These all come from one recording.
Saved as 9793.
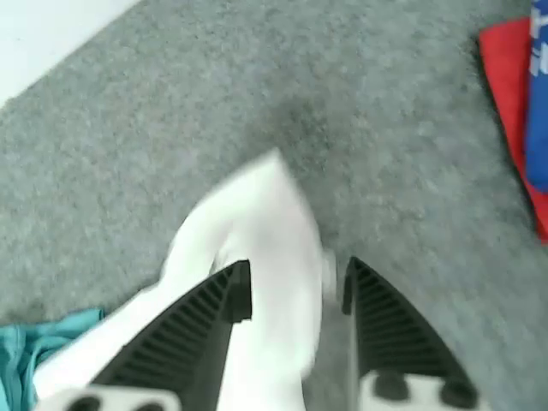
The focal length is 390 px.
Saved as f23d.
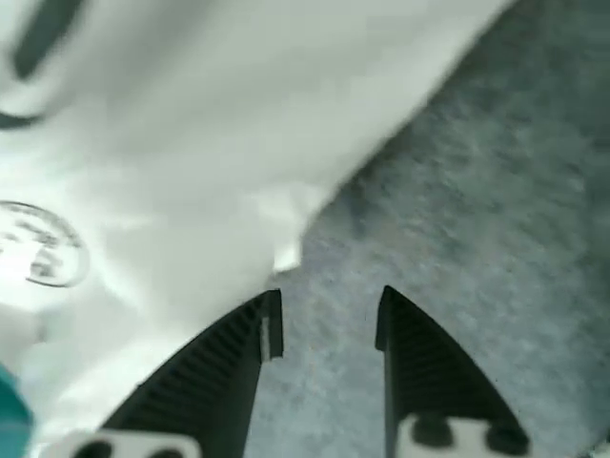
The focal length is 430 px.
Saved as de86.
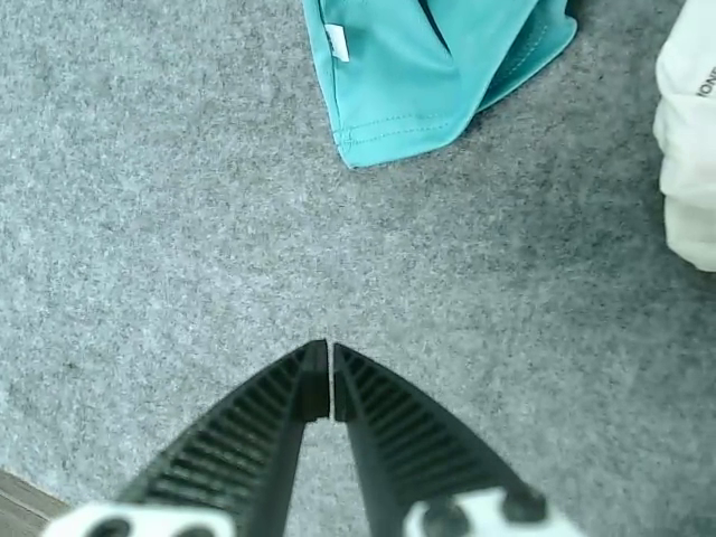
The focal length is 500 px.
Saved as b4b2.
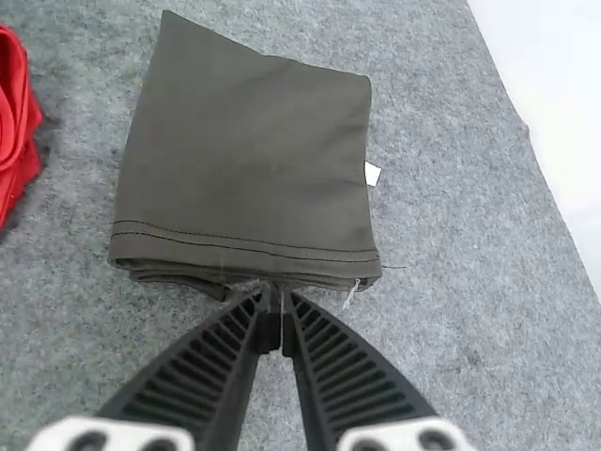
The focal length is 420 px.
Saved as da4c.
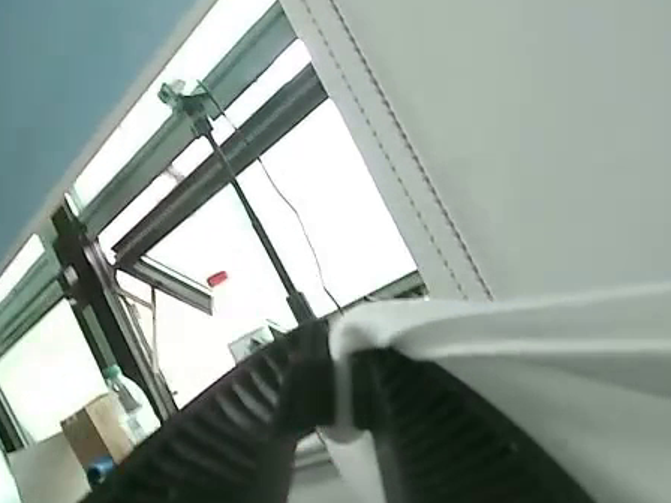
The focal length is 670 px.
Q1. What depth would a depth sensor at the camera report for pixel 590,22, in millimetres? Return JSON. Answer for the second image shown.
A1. {"result_mm": 121}

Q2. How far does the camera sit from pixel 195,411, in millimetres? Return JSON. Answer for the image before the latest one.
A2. {"result_mm": 82}

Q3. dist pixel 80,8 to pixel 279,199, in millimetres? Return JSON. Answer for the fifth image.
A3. {"result_mm": 408}

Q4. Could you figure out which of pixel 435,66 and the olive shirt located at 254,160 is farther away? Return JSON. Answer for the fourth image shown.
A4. {"result": "pixel 435,66"}

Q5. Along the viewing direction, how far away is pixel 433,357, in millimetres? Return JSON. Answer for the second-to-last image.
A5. {"result_mm": 299}

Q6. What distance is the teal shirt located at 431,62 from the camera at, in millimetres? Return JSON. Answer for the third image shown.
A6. {"result_mm": 216}

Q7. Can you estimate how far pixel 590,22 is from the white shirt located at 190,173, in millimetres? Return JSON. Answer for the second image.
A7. {"result_mm": 125}

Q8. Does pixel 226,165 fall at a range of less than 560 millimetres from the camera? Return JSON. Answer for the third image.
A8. {"result": true}

